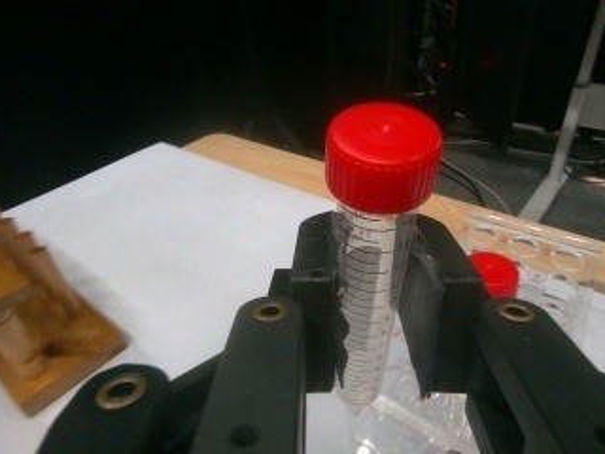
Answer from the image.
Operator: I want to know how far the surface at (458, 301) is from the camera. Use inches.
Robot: About 2.8 in.
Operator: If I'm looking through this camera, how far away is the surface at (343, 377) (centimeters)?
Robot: About 10.3 cm.
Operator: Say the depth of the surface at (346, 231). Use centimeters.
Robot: About 7.1 cm.
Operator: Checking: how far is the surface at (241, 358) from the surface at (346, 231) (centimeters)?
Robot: About 2.7 cm.
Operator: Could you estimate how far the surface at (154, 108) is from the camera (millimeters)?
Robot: About 1283 mm.
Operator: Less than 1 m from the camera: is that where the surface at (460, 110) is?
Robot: No.
